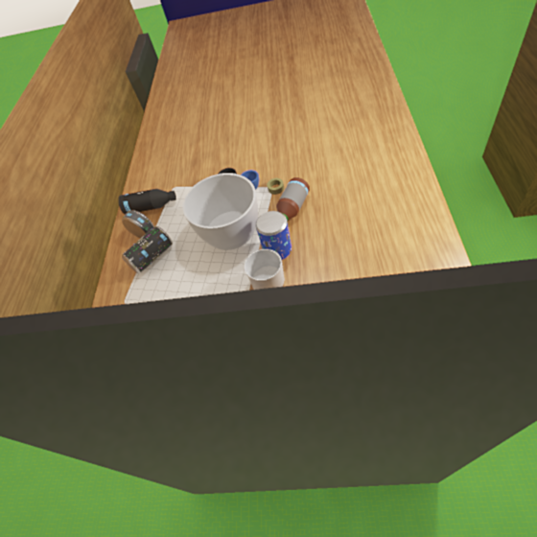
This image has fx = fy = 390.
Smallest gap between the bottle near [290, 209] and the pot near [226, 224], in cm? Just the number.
5
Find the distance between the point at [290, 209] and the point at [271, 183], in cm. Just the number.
16
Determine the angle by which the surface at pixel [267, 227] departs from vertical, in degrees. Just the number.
88
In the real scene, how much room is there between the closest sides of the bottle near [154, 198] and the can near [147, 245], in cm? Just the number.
10
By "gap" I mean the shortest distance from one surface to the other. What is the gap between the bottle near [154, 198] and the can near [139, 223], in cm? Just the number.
4
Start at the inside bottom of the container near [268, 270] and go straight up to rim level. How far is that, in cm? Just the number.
6
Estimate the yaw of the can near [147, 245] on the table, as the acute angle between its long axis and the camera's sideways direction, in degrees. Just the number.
49
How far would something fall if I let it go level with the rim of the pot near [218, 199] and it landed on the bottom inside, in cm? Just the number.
11
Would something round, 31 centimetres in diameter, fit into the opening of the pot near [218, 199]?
no
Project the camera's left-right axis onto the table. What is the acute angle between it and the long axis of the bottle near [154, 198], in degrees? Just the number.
5
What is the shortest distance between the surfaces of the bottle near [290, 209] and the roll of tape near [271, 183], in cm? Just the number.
2
